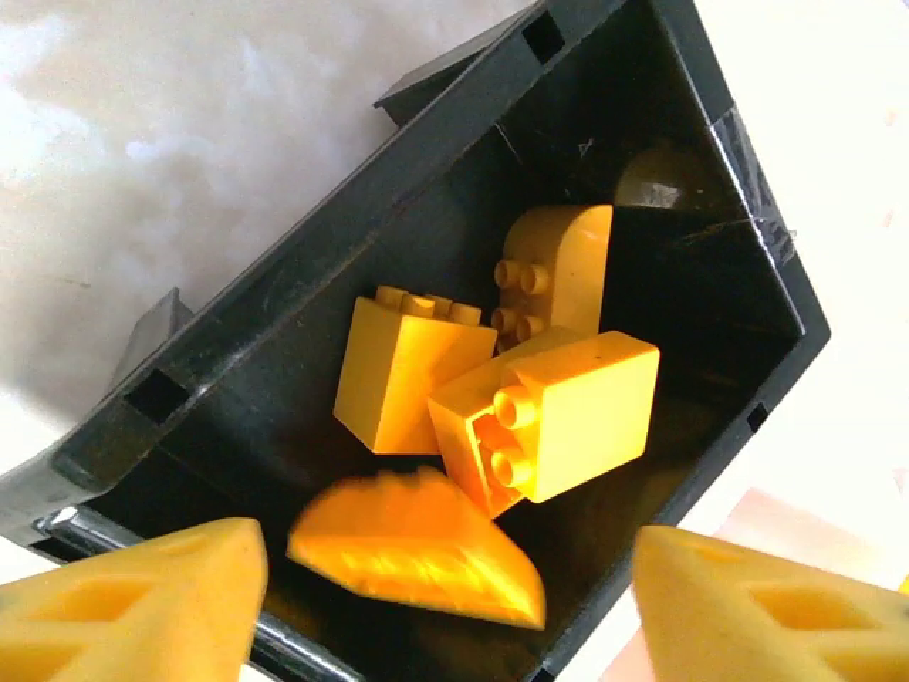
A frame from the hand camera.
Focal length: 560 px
Q1. I need the black bin seen at (x=213, y=355) at the blurred orange-yellow lego seen at (x=419, y=547). Do I move it left or right in the picture?
A1. Right.

Q2. To be placed on the black bin seen at (x=213, y=355), does the blurred orange-yellow lego seen at (x=419, y=547) have to go down or up in the frame?
A2. Up.

Q3. Tell me: is the black bin seen at (x=213, y=355) closer to or farther from the camera than the blurred orange-yellow lego seen at (x=419, y=547)?
A3. Closer.

